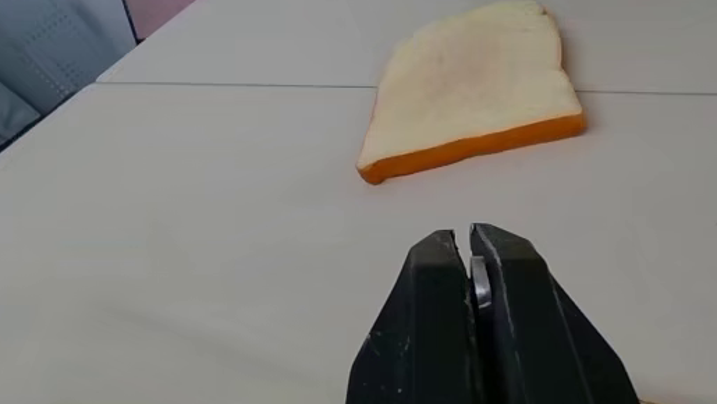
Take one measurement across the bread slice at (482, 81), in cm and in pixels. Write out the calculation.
Physical span: about 9.9 cm
Endpoints: (373, 108), (560, 63)
Span in the image = sqrt((560 - 373)^2 + (108 - 63)^2) = 192 px
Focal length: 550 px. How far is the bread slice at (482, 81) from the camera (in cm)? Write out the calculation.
Depth = focal length * physical span / span in the image = 550 * 9.9 / 192 = 28.4 cm
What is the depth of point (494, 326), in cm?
7.4
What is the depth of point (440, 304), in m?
0.07
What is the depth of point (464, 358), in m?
0.07
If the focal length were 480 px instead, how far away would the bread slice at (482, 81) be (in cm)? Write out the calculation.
Depth = focal length * physical span / span in the image = 480 * 9.9 / 192 = 24.8 cm
